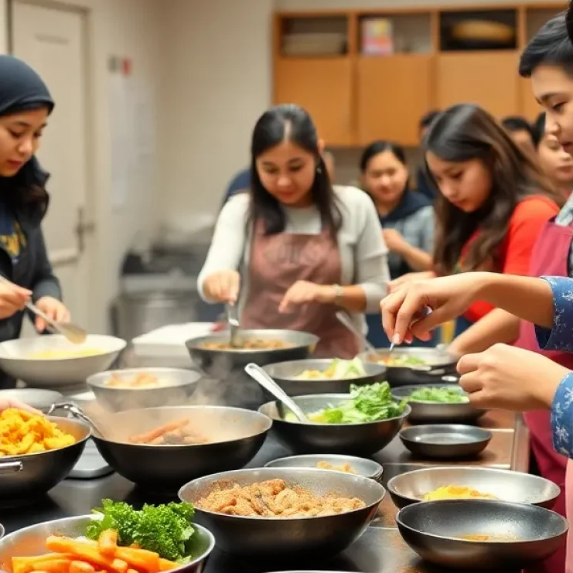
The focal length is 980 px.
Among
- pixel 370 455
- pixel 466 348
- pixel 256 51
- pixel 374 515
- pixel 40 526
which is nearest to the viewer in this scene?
pixel 40 526

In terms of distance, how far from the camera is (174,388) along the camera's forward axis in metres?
2.19

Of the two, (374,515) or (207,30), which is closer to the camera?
(374,515)

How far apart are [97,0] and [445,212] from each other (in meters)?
3.88

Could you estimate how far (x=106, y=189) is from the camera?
6.44 meters

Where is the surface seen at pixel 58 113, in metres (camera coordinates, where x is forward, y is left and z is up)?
(5.90, 1.39, 1.05)

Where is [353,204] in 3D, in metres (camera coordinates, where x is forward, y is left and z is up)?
(3.47, -0.24, 0.29)

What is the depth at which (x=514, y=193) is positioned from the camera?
9.84 feet

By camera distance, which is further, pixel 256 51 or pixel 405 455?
pixel 256 51

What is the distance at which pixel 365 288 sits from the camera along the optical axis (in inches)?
129

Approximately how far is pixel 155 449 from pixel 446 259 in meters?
1.71

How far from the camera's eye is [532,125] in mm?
5779

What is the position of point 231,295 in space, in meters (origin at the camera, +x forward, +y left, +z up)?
(2.95, 0.17, -0.03)

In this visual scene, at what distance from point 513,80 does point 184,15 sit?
2.48m

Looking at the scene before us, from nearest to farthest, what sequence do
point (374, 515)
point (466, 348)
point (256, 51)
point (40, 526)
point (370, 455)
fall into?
point (40, 526) < point (374, 515) < point (370, 455) < point (466, 348) < point (256, 51)

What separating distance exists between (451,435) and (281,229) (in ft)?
4.67

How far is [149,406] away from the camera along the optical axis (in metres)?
2.20

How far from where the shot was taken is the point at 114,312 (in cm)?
662

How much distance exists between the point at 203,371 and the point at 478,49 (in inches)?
190

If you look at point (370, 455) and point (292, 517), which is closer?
point (292, 517)

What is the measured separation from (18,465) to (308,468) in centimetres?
50

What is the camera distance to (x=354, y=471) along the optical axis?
1.82 meters

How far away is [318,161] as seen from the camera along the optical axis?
3.38 meters
